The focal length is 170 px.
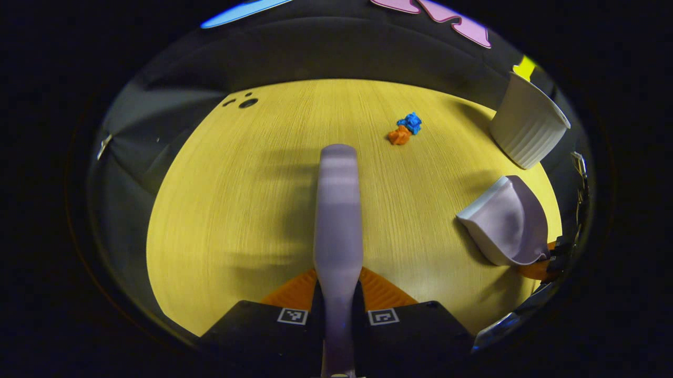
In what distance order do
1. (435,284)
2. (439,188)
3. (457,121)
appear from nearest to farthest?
(435,284), (439,188), (457,121)

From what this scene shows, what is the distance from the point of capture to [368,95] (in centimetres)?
33.0

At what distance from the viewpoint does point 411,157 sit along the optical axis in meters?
0.236

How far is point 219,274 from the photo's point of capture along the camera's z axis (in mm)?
148

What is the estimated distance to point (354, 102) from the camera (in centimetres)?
30.9

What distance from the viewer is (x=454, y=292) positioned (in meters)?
0.134

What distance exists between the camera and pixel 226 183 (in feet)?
0.684

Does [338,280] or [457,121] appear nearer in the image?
[338,280]

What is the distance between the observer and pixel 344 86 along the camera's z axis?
0.355 meters

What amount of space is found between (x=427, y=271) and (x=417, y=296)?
0.037 meters

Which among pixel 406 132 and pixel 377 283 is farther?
pixel 406 132

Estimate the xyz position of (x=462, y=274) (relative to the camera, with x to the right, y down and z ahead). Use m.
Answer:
(0.164, 0.123, 0.145)

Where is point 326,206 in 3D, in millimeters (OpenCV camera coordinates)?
(-7, 12, 122)

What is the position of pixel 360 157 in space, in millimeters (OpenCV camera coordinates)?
(35, -55, 232)

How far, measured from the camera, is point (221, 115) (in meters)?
0.305

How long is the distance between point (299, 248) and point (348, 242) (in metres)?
0.087

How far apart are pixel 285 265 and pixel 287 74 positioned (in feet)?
1.652

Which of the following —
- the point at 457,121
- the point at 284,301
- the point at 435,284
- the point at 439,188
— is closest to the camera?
the point at 284,301

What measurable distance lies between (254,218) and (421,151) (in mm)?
270

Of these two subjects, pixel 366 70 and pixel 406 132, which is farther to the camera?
pixel 366 70

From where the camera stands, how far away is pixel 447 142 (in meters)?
0.260

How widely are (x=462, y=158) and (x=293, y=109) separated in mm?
345

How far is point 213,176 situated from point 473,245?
1.334ft
